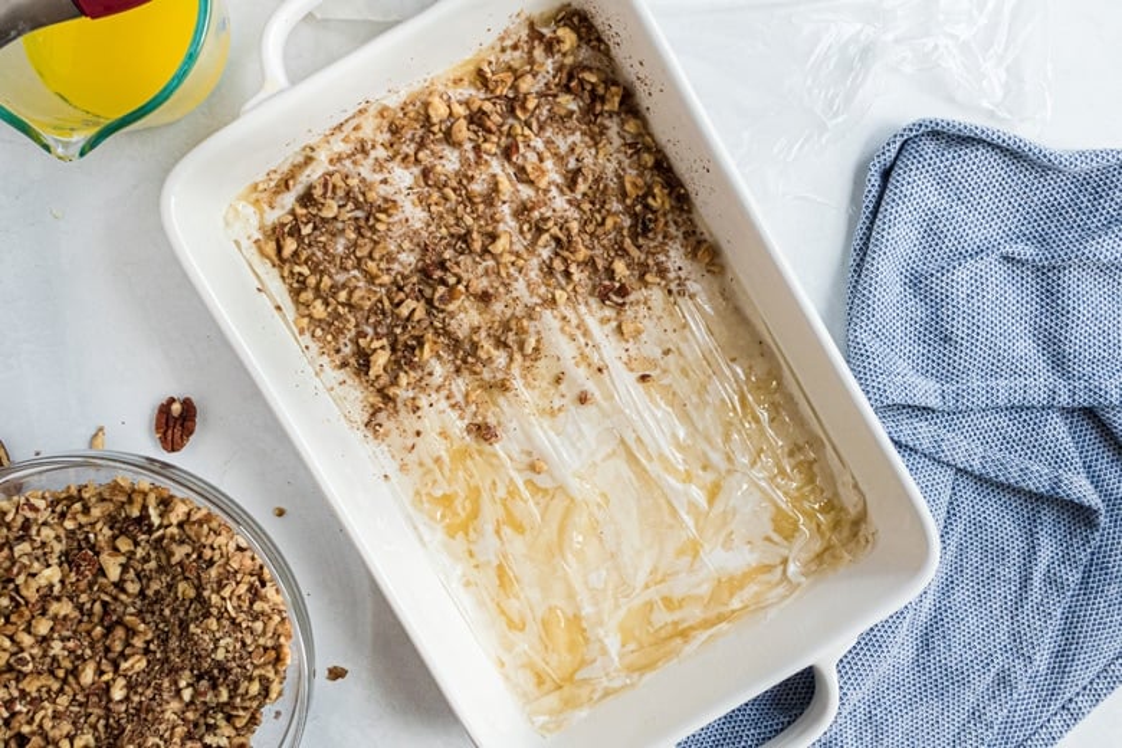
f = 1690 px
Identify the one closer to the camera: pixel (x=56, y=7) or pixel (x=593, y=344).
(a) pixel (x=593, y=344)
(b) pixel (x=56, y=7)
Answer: b
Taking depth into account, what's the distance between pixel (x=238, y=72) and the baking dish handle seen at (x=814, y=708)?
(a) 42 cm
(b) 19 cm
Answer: a
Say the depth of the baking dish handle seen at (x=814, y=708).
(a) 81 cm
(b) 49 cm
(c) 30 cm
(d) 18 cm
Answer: a
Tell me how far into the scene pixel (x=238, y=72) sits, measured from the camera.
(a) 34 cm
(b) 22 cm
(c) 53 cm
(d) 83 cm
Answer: d
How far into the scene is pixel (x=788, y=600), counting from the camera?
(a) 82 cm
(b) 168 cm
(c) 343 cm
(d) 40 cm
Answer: a
